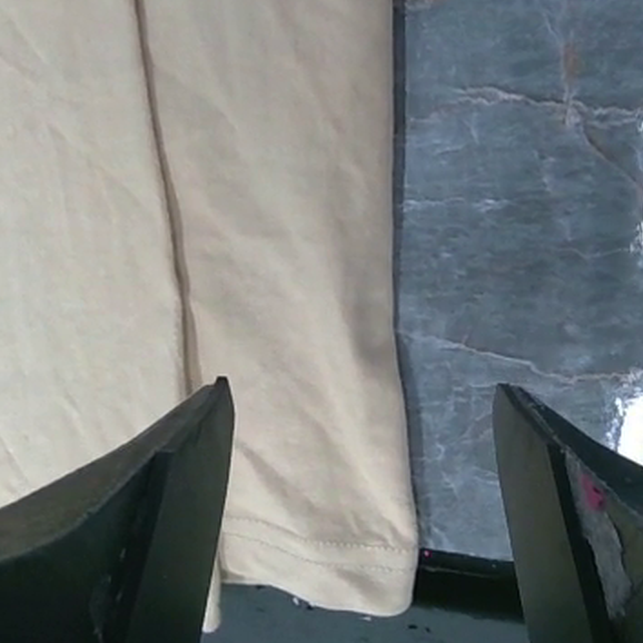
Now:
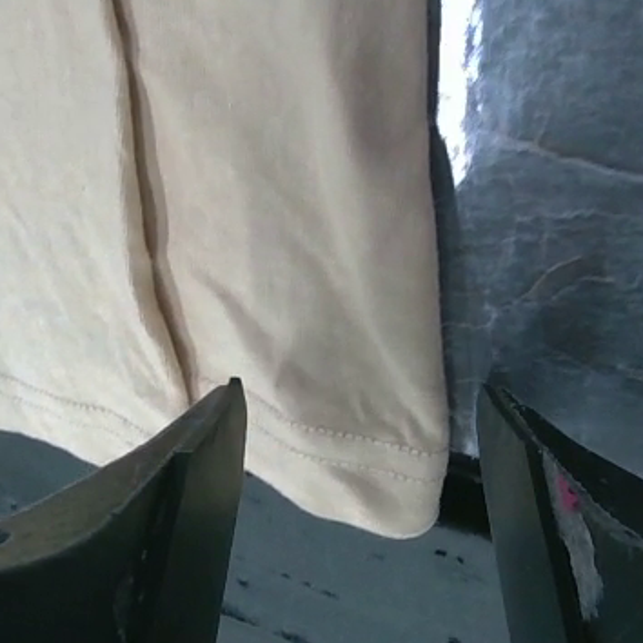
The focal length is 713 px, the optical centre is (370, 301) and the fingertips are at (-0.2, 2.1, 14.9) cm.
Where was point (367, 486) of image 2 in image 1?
[363, 580]
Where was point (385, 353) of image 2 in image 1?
[371, 482]
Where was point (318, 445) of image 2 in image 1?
[327, 555]
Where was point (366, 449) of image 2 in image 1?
[360, 553]
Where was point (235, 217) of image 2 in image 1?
[259, 398]
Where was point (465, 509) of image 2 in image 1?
[430, 591]
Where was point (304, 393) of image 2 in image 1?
[313, 518]
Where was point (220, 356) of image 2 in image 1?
[244, 498]
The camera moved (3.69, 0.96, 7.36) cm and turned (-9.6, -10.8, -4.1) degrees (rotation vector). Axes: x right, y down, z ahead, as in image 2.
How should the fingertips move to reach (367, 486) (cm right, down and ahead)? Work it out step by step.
In image 1: (363, 580)
Lens distortion: small
With the camera's turn undone = (363, 580) rotated by (9.6, 10.8, 4.1) degrees = (481, 456)
Disparity in x = 481 - 367 = 114 px
Pixels from centre = 481 - 370 = 111 px
Depth = (focal length * move right - pixels from centre * move ahead) / disparity = (713 * 3.69 - 111 * 7.36) / 114 = (2630.97 - 816.96) / 114 = 1814.01 / 114 = 15.9 cm
Right of the camera = (x - centre x) * depth / focal length = (367 - 370) * 15.9 / 713 = -0.1 cm
Down from the camera = (y - centre y) * depth / focal length = (486 - 301) * 15.9 / 713 = 4.1 cm
Offset = (right, down, depth) - fingertips = (-0.1, 4.1, 15.9) - (-0.2, 2.1, 14.9) = (0.1, 2.0, 1.0) cm
Between the fingers? no
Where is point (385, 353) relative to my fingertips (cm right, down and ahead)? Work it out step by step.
In image 1: (371, 482)
Lens distortion: small
With the camera's turn undone = (371, 482) rotated by (9.6, 10.8, 4.1) degrees = (497, 365)
Disparity in x = 497 - 385 = 112 px
Pixels from centre = 497 - 370 = 127 px
Depth = (focal length * move right - pixels from centre * move ahead) / disparity = (713 * 3.69 - 127 * 7.36) / 112 = (2630.97 - 934.72) / 112 = 1696.25 / 112 = 15.1 cm
Right of the camera = (x - centre x) * depth / focal length = (385 - 370) * 15.1 / 713 = 0.3 cm
Down from the camera = (y - centre y) * depth / focal length = (353 - 301) * 15.1 / 713 = 1.1 cm
Offset = (right, down, depth) - fingertips = (0.3, 1.1, 15.1) - (-0.2, 2.1, 14.9) = (0.5, -1.0, 0.2) cm
Between the fingers? maybe
